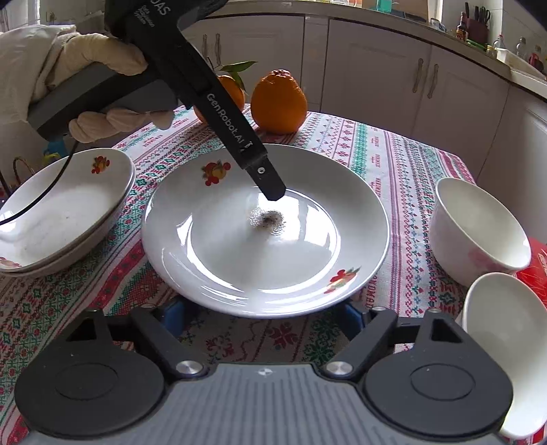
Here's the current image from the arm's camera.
- depth from camera for the tablecloth at [392, 165]
Use m. Return JSON.
- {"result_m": 0.302}
- depth from camera for the plate at [266, 237]
Use m. Return JSON.
- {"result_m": 0.177}
- depth from camera for point [469, 203]
Use m. Return JSON.
- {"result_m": 0.188}
- depth from camera for point [317, 195]
Use m. Return JSON.
- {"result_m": 0.201}
- depth from camera for point [252, 200]
Use m. Return JSON.
- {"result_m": 0.200}
